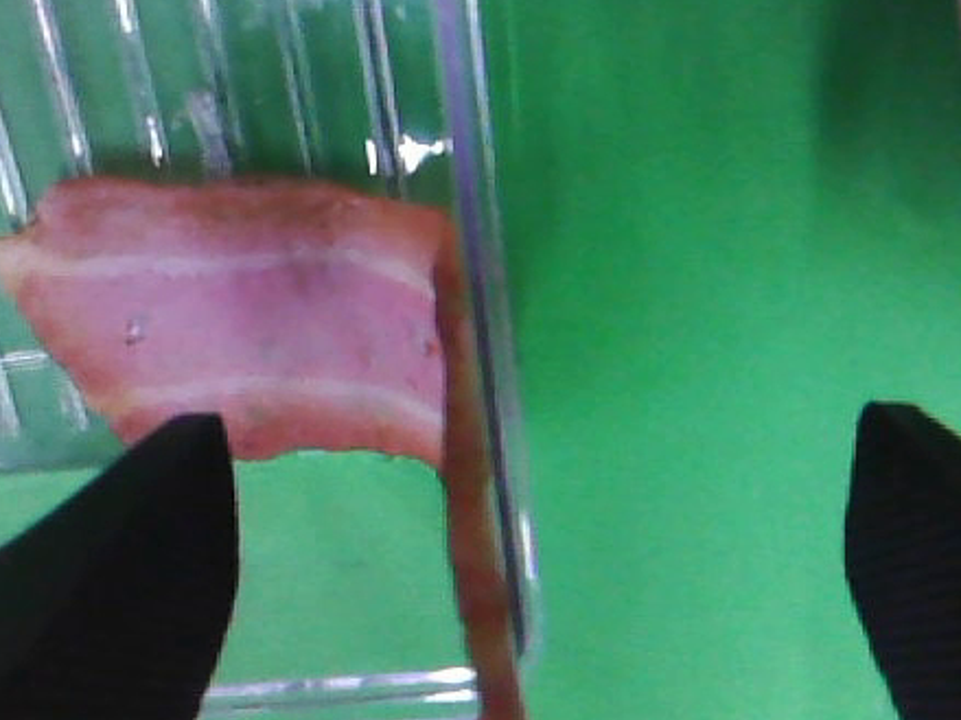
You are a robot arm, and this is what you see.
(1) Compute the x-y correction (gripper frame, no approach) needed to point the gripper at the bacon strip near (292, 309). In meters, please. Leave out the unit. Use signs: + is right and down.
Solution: (-0.036, +0.000)
